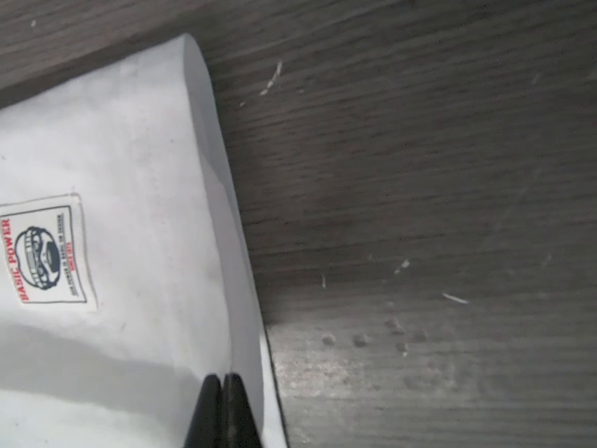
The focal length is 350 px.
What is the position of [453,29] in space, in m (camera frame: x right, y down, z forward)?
(0.044, -0.054, 0.110)

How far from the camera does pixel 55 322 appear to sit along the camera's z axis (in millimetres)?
120

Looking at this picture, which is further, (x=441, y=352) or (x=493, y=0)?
(x=441, y=352)

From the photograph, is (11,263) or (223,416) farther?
(11,263)

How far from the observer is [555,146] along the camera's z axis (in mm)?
115

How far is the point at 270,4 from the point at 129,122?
60mm

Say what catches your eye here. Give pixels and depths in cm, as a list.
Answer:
- small sewn label (43, 250): 11.2 cm

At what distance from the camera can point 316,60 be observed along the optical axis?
113mm

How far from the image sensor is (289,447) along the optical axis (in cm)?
14.5

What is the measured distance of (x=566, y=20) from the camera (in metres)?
0.108

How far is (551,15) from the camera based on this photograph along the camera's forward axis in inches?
4.24

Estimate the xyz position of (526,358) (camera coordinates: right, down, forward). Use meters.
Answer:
(0.068, 0.038, 0.129)

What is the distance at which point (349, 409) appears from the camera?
13.9 cm

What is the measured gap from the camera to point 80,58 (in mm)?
115

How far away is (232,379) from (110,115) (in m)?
0.085

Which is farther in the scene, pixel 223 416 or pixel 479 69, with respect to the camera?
pixel 479 69

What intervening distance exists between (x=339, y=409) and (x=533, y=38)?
0.128 meters

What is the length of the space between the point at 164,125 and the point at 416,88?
0.263ft
